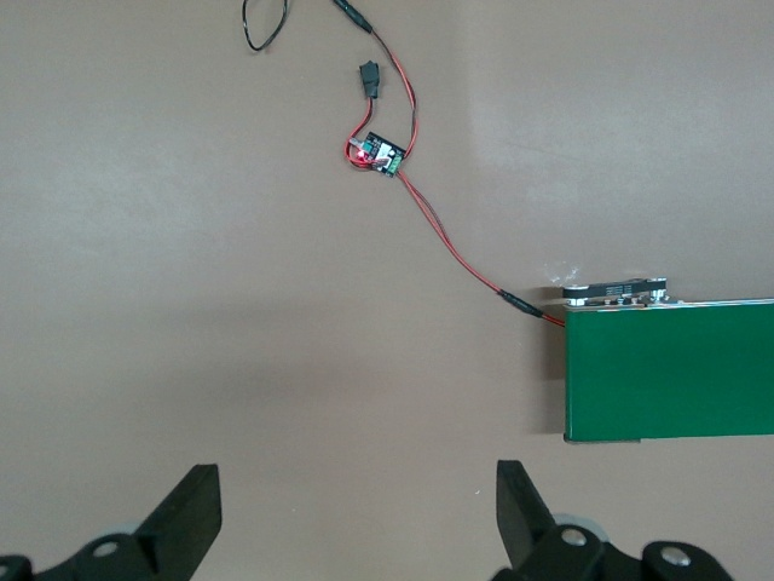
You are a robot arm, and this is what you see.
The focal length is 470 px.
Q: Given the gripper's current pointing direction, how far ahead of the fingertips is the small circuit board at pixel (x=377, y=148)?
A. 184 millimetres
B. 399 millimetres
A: B.
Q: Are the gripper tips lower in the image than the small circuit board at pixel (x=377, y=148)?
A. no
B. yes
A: B.
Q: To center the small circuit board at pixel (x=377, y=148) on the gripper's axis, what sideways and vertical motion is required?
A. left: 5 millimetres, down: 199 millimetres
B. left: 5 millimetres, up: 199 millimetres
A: B.
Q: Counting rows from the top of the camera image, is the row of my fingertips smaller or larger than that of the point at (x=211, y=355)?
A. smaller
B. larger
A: B.
